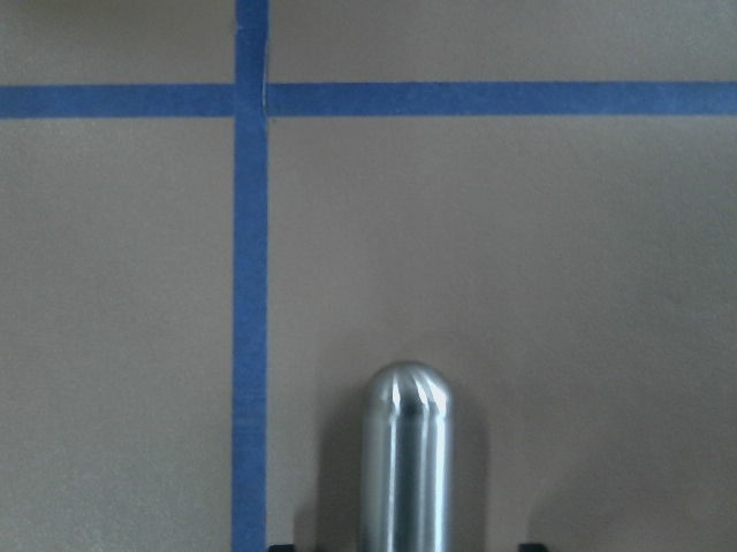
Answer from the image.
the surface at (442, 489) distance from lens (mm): 140
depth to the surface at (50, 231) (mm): 155
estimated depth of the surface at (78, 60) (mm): 156
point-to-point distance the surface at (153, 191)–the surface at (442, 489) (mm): 115
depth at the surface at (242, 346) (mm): 153
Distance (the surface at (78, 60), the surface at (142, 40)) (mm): 19
